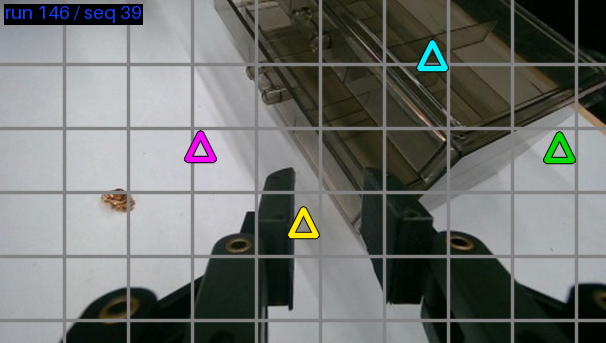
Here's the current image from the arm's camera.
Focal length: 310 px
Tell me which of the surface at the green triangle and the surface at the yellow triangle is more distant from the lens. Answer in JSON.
{"value": "surface at the green triangle"}
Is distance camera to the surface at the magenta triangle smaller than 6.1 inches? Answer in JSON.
{"value": false}
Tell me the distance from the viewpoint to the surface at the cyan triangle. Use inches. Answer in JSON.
{"value_in": 8.4}
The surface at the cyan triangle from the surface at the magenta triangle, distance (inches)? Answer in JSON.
{"value_in": 7.1}
